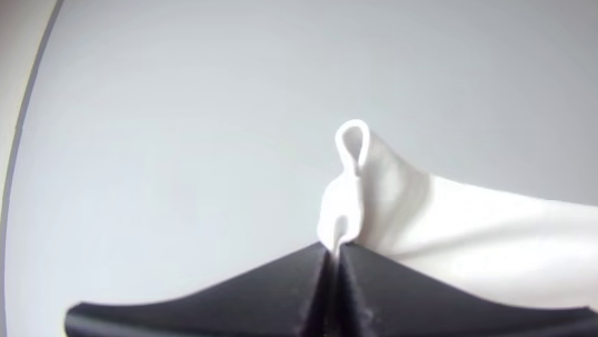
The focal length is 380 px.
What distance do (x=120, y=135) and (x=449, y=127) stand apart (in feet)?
2.016

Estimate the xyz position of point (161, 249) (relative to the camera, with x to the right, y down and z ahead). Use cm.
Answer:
(-24.0, 14.2, 63.0)

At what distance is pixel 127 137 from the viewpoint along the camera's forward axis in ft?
2.247

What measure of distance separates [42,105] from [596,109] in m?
1.209

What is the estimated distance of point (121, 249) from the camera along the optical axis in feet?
2.085

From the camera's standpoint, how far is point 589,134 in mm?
609

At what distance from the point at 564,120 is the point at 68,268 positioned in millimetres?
1013

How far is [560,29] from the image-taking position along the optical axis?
670 mm

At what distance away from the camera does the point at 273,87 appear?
0.683 m

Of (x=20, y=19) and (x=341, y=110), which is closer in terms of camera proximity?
(x=341, y=110)

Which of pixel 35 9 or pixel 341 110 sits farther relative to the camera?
pixel 35 9

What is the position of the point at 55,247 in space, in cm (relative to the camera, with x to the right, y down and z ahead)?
(-49.1, 16.1, 64.5)

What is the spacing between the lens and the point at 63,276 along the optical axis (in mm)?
630

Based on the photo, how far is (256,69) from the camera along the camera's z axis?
2.278ft

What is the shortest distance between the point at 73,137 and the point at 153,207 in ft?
0.819

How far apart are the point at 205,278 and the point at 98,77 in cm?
47.3

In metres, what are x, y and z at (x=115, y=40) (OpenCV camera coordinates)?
(-0.407, -0.272, 0.738)

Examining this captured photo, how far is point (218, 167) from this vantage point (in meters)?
0.657

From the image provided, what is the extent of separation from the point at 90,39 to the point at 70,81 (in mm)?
107

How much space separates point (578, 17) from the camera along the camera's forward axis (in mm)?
677
